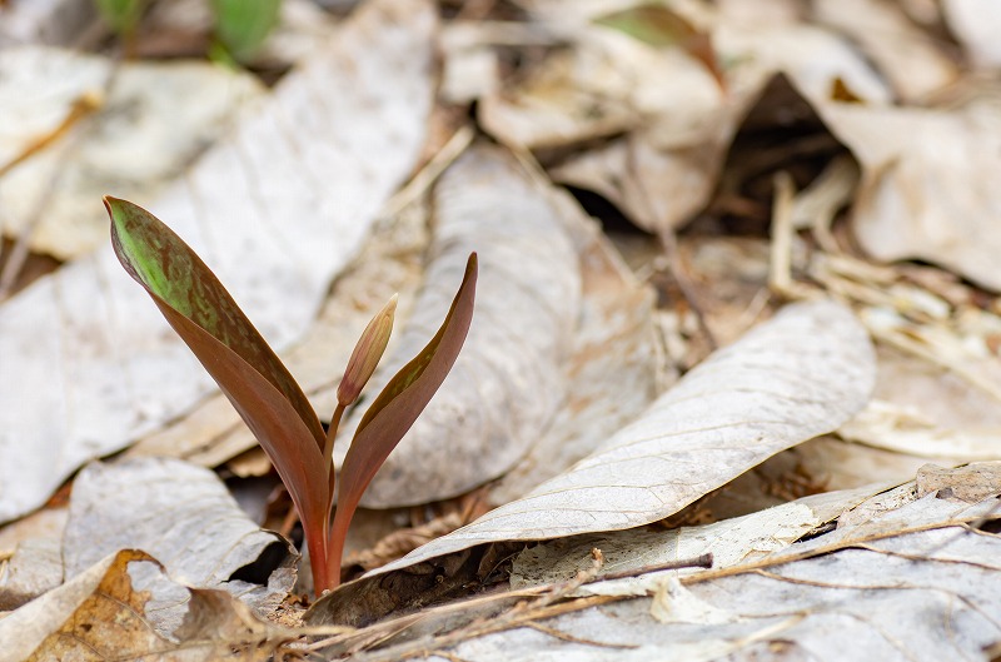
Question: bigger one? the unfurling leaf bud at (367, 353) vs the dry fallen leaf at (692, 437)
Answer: dry fallen leaf

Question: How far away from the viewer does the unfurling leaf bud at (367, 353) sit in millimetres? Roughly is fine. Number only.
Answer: 313

